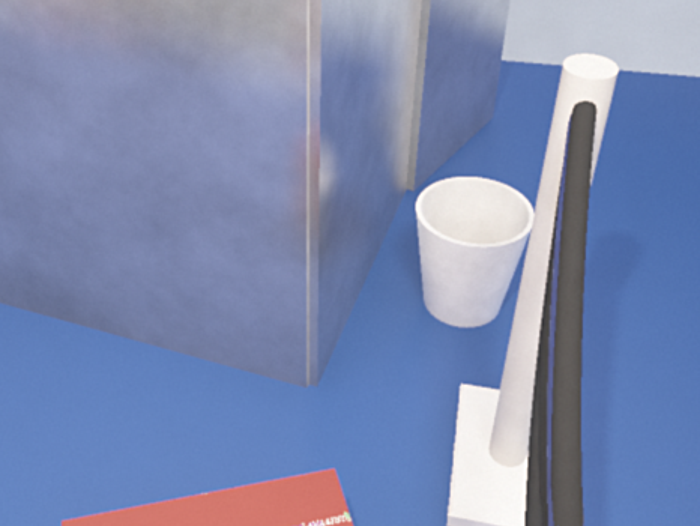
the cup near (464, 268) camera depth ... 62 cm
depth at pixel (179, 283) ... 59 cm
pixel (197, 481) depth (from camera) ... 56 cm
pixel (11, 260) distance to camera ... 63 cm
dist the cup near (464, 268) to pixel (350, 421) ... 13 cm
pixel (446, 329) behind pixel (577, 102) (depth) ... 27 cm
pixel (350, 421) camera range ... 60 cm
